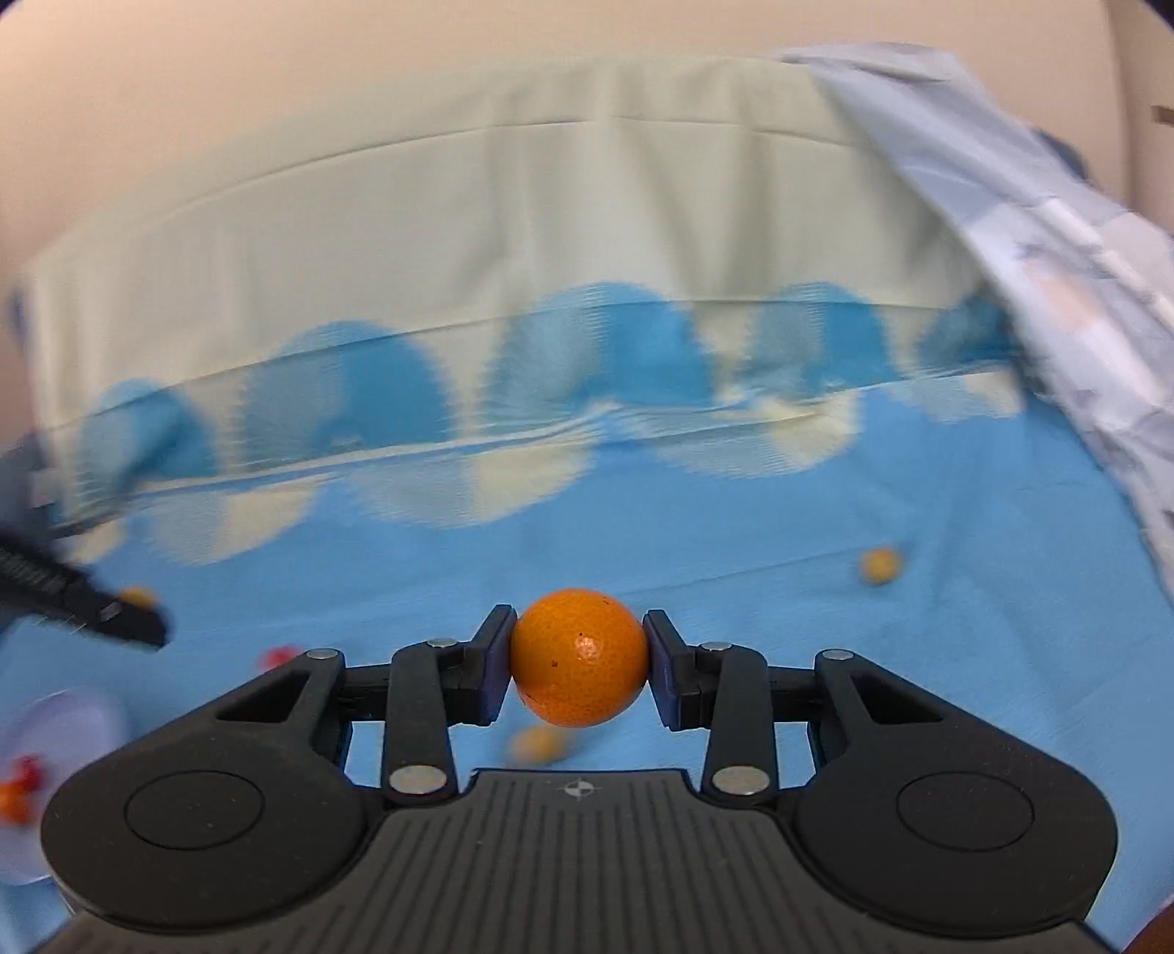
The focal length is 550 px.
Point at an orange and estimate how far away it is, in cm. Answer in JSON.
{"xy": [579, 654], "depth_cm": 11.5}
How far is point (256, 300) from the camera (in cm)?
50.7
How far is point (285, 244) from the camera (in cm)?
49.4
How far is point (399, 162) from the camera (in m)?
0.487
